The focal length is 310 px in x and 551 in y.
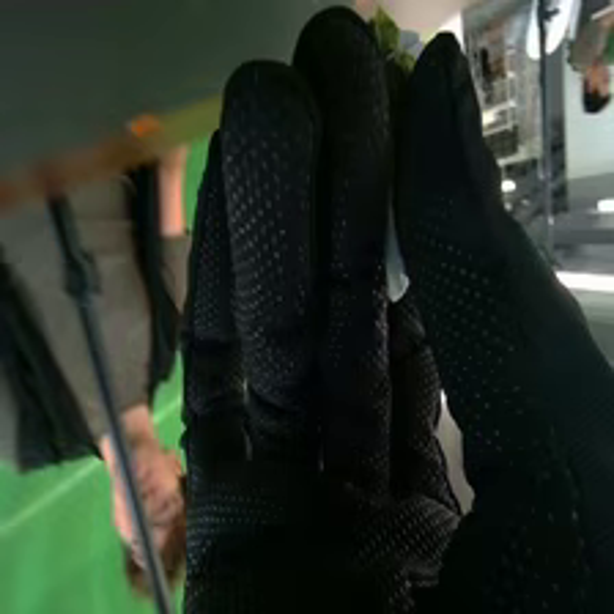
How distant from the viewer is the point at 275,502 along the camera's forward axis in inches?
2.95

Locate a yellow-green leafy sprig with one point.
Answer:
(390, 34)
